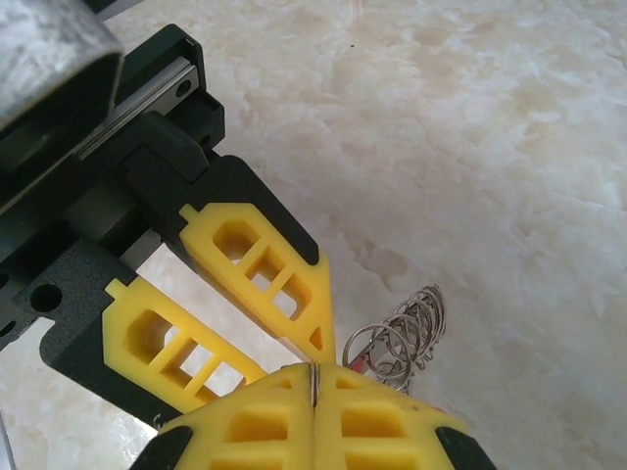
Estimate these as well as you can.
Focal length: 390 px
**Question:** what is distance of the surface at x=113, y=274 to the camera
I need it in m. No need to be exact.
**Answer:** roughly 0.09m

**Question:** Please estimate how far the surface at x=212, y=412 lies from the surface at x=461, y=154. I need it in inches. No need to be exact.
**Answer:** roughly 12in

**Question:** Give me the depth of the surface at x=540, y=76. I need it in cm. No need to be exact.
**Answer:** roughly 36cm

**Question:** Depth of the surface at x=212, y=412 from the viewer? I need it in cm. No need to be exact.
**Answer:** roughly 7cm

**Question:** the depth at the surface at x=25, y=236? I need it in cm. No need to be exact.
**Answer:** roughly 9cm

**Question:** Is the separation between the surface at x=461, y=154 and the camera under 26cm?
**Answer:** no

